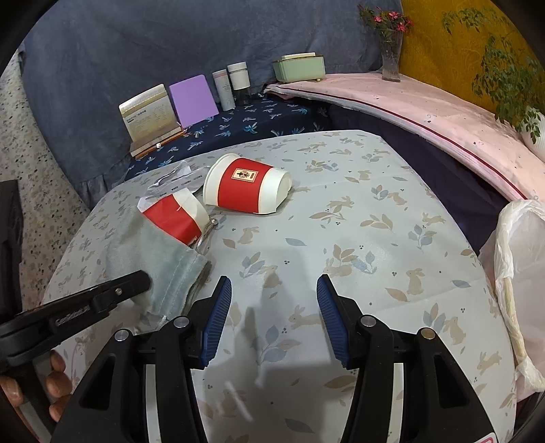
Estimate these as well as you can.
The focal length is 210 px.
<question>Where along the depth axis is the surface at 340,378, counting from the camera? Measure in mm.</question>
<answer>around 107 mm</answer>
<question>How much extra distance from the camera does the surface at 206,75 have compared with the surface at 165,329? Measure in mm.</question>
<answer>around 625 mm</answer>
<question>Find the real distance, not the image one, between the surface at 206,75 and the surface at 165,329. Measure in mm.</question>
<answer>around 968 mm</answer>
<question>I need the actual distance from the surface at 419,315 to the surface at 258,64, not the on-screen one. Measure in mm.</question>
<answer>around 996 mm</answer>
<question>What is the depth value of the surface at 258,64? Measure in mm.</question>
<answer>around 712 mm</answer>
